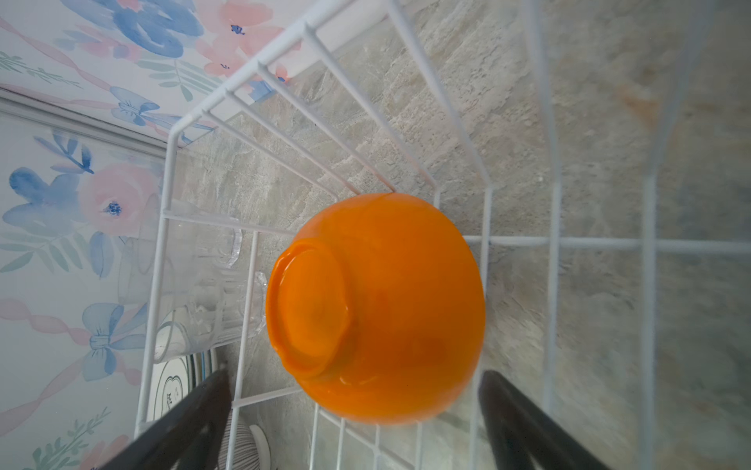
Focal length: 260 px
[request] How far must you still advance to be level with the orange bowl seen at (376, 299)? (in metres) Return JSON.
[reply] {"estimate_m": 0.013}
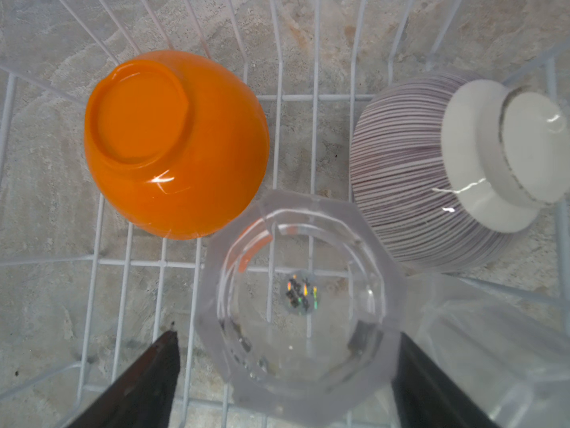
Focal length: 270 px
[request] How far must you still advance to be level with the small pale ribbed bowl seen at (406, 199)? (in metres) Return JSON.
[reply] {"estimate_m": 0.050}
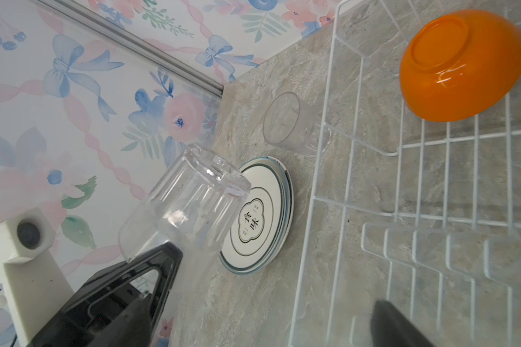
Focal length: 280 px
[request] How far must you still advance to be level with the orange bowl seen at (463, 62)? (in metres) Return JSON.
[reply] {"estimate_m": 0.211}
